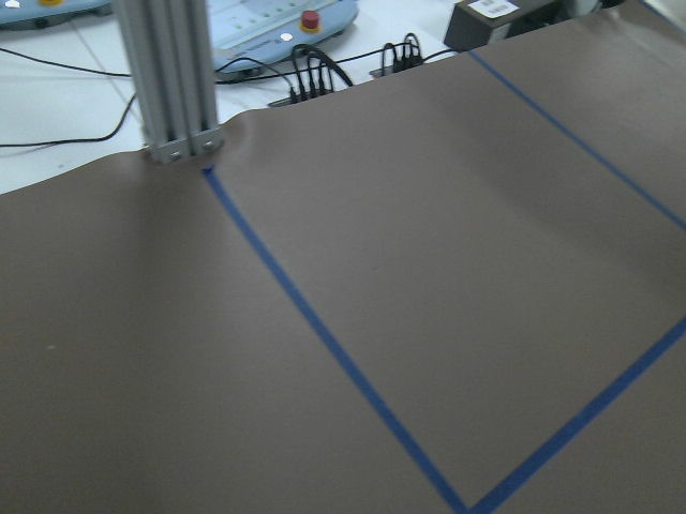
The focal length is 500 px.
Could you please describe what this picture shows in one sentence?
A mostly bare brownish-grey surface marked with blue lines, with a metal post at its edge and cables and a pale blue device with a red button beyond it.
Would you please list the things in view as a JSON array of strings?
["brownish-grey surface", "blue lines", "metal post", "black cables", "pale blue device with a red button", "dark box with a white label"]
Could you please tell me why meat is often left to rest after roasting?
Resting lets the juices settle back through the meat, so less is lost when it is carved.
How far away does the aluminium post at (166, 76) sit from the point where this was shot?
40 centimetres.
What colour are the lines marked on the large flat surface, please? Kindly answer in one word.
Blue
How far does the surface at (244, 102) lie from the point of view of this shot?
68 centimetres.
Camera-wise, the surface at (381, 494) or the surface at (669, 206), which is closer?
The surface at (381, 494).
